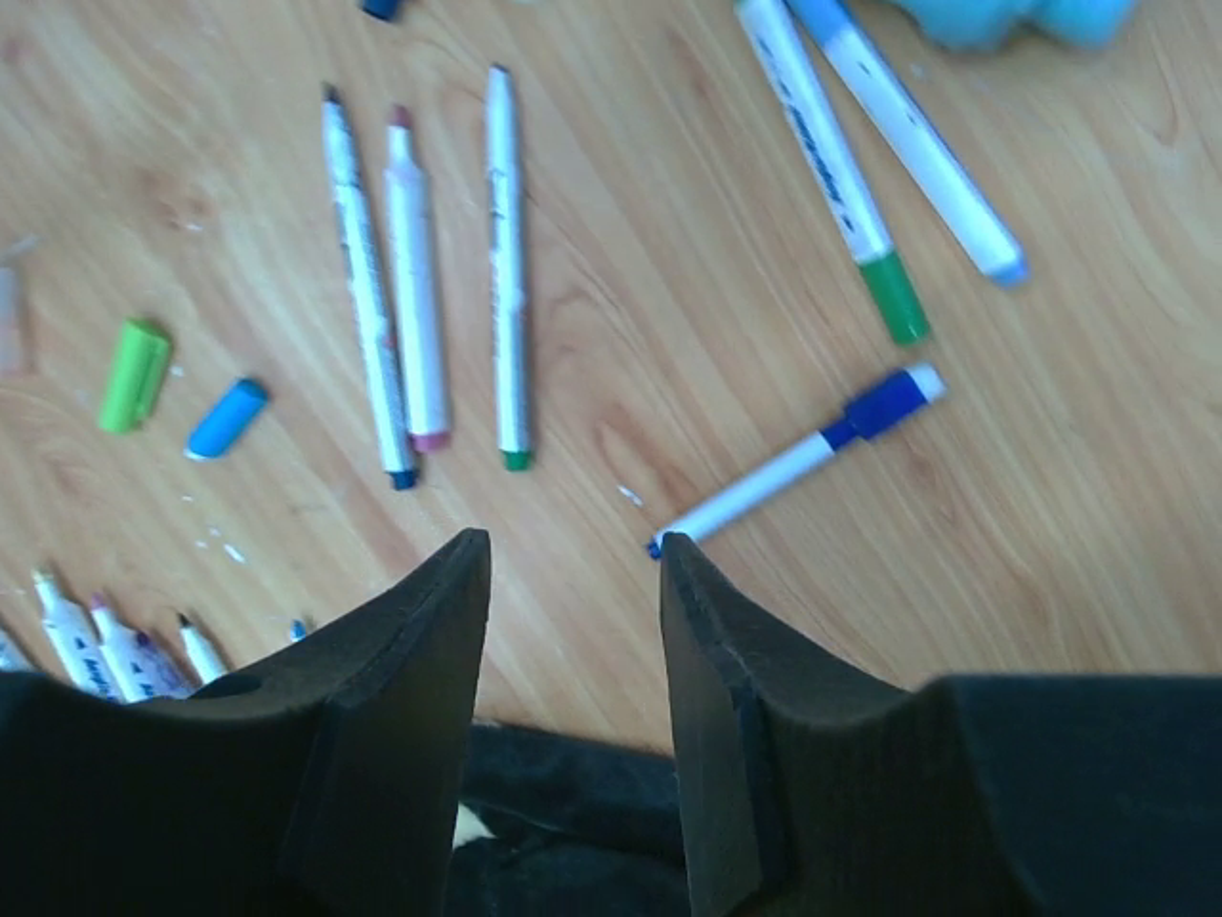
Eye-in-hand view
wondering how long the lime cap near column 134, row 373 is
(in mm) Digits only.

43

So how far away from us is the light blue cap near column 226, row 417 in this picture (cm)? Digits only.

26.0

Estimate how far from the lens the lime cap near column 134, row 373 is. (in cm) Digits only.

25.8

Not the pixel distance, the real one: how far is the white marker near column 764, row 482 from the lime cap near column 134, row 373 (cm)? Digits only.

22.2

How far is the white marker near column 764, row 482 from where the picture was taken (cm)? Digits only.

25.0

